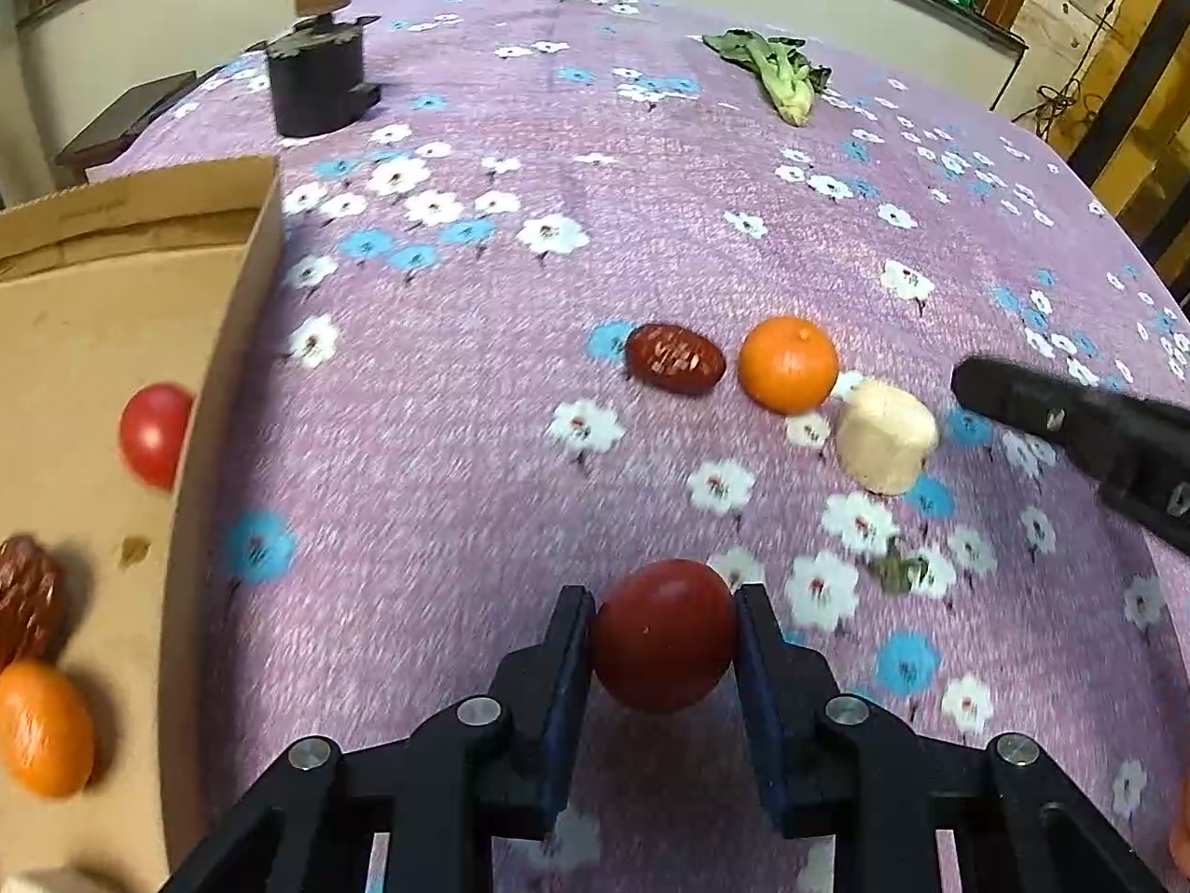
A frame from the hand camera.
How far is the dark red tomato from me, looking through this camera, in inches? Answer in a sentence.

It's roughly 4.1 inches from the lens.

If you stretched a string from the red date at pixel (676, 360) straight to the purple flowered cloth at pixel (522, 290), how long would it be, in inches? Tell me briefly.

approx 2.6 inches

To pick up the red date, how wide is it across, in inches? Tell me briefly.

The red date: about 0.8 inches.

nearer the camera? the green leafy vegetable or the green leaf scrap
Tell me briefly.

The green leaf scrap.

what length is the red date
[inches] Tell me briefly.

Roughly 1.3 inches at its longest.

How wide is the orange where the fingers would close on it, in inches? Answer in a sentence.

I'd say 1.3 inches.

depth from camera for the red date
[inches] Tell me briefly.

Close to 6.9 inches.

